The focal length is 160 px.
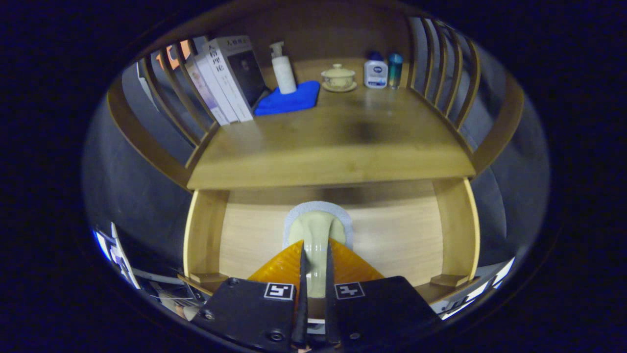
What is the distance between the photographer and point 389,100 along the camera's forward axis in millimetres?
293

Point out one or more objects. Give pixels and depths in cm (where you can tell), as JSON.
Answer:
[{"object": "teal can", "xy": [394, 69]}, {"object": "drawer handle", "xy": [315, 226], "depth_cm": 13.5}, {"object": "white pump bottle", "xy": [283, 69], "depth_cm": 28.1}, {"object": "countertop stand leaning books", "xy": [228, 78], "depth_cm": 19.8}, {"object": "wooden countertop", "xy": [333, 152], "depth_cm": 22.2}, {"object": "blue cloth", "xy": [290, 101], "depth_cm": 30.3}]

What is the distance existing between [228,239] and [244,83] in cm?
39.0

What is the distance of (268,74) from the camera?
32.4 centimetres

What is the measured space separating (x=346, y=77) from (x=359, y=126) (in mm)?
167

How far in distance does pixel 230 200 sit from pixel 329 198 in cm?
23.5

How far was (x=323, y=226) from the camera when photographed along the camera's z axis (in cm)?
13.5

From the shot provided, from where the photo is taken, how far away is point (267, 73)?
1.051 ft

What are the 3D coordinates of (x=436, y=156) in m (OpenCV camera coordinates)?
(0.185, -0.040, 0.193)

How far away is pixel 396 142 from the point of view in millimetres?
218

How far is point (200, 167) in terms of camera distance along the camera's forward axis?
24.8 centimetres

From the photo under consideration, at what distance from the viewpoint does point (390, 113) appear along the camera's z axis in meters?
0.262

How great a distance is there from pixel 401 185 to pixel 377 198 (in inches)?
2.58

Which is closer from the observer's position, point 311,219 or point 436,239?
point 311,219

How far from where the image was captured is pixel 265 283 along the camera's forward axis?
0.205ft

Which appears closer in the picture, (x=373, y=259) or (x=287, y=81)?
(x=373, y=259)

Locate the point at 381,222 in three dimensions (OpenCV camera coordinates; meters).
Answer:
(0.117, 0.094, 0.266)
